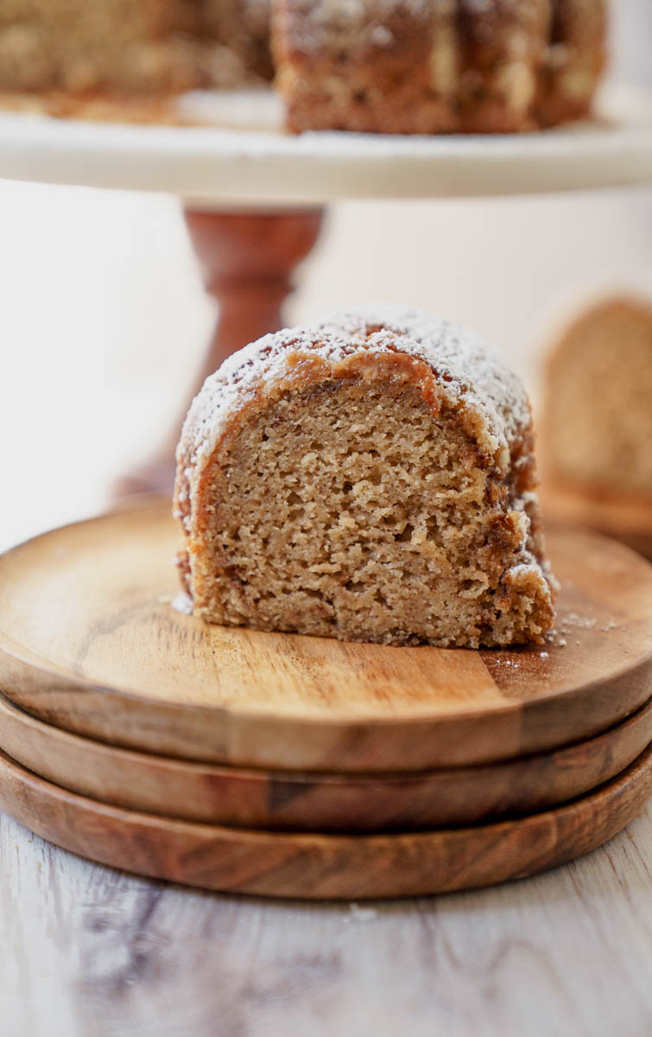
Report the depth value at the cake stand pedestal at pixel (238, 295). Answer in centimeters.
~61.5 centimeters
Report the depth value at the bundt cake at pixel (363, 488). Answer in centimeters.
~44.2 centimeters
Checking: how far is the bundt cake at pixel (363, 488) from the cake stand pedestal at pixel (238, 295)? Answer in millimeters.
~191 millimeters
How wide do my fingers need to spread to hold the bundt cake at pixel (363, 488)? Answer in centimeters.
~9.0 centimeters
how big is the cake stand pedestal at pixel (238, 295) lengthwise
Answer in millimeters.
~104 millimeters
